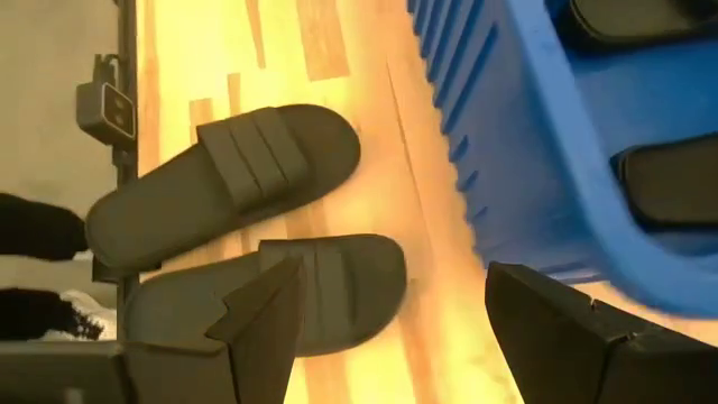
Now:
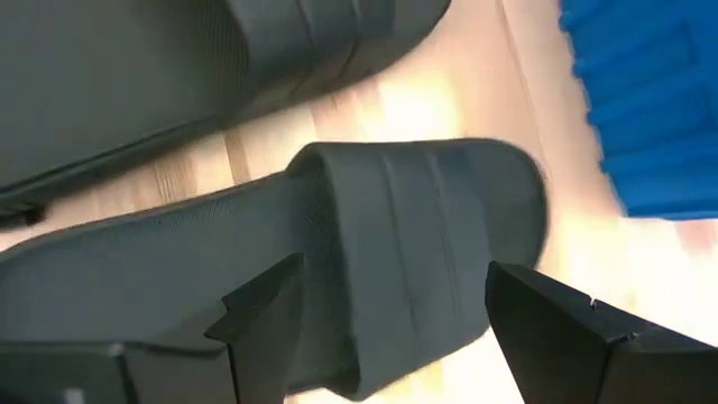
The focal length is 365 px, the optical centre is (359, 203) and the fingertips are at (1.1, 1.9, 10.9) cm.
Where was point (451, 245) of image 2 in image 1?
[324, 290]
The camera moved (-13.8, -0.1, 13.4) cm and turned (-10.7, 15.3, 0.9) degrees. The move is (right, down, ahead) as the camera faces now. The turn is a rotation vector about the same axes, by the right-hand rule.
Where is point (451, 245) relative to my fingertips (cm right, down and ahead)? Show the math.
Match in image 1: (324, 290)
Lens distortion: small
Without the rotation = (324, 290) rotated by (10.7, -15.3, -0.9) degrees = (224, 224)
Disparity in x = 224 - 451 = -227 px
Pixels from centre = 224 - 359 = -135 px
Depth = (focal length · move right - pixels from centre · move ahead) / disparity = (365 · (-13.8) - (-135) · 13.4) / (-227) = (-5037 - (-1809)) / (-227) = -3228 / (-227) = 14.2 cm
Right of the camera = (x - centre x) · depth / focal length = (451 - 359) · 14.2 / 365 = 3.6 cm
Down from the camera = (y - centre y) · depth / focal length = (245 - 203) · 14.2 / 365 = 1.6 cm
Offset = (right, down, depth) - fingertips = (3.6, 1.6, 14.2) - (1.1, 1.9, 10.9) = (2.5, -0.3, 3.3) cm
Between the fingers? no
